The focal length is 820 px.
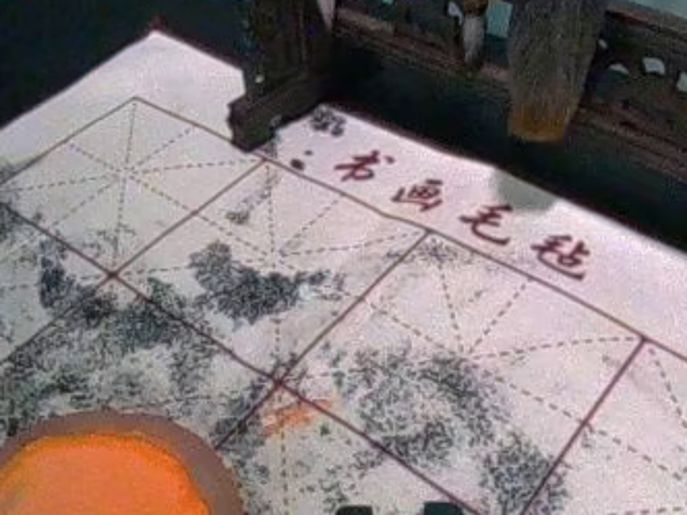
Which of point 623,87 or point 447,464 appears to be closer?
point 447,464

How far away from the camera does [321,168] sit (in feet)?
1.30

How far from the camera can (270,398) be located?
0.30 meters

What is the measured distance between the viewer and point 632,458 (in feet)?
0.89

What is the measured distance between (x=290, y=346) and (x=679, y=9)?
254 mm

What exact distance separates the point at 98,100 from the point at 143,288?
155 mm

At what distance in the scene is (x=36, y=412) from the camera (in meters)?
0.31

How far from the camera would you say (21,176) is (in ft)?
1.35

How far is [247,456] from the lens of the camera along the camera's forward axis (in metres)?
0.29

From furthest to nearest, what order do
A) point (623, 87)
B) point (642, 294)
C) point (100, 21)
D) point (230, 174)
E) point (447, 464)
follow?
point (100, 21) → point (230, 174) → point (642, 294) → point (623, 87) → point (447, 464)

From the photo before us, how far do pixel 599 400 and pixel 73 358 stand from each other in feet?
0.66

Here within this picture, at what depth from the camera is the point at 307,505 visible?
270mm

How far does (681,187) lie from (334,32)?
0.18m

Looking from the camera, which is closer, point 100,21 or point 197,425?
point 197,425

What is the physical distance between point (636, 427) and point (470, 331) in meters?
0.07

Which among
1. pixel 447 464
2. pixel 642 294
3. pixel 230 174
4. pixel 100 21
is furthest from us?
pixel 100 21

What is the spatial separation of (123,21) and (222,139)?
0.15 meters

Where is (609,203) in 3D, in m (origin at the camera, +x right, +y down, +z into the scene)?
(0.118, -0.024, 0.359)

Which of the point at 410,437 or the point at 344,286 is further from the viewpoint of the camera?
the point at 344,286

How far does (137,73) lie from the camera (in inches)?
18.55

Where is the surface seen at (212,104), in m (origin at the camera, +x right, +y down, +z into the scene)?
(-0.071, -0.082, 0.442)

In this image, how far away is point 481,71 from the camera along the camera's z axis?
0.34 metres

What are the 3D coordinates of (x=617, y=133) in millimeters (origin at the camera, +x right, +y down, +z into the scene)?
(104, -47, 306)
